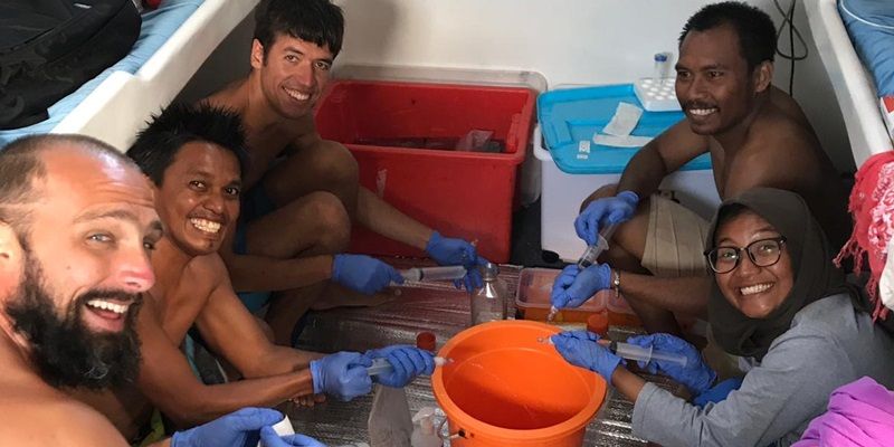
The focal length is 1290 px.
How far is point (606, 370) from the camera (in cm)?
252.1
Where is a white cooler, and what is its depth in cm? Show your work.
Position in the image: (583, 186)
Endpoints: (541, 203), (715, 188)
Apparent span = sqrt((715 - 541)**2 + (203 - 188)**2) = 175 px
Real span ~ 43.3 cm
Distance from the camera = focal length * real span / apparent span = 1290 * 43.3 / 175 = 319.2 cm
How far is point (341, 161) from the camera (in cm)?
306.2
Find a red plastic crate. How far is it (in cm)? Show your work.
Position in the image: (434, 170)
Endpoints: (320, 101), (512, 195)
Apparent span = sqrt((512 - 320)**2 + (195 - 101)**2) = 214 px
Real span ~ 54.2 cm
Distance from the camera = focal length * real span / apparent span = 1290 * 54.2 / 214 = 326.7 cm
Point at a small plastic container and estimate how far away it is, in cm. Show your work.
Position in the image: (541, 298)
Endpoints: (519, 288), (604, 313)
Apparent span = sqrt((604 - 519)**2 + (313 - 288)**2) = 89 px
Real span ~ 21.0 cm
Distance from the camera = focal length * real span / apparent span = 1290 * 21.0 / 89 = 304.4 cm
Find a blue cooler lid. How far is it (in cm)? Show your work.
Position in the image: (589, 120)
Endpoints: (538, 117), (710, 158)
Apparent span = sqrt((710 - 538)**2 + (158 - 117)**2) = 177 px
Real span ~ 45.0 cm
Distance from the camera = focal length * real span / apparent span = 1290 * 45.0 / 177 = 328.0 cm
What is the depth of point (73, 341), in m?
2.06
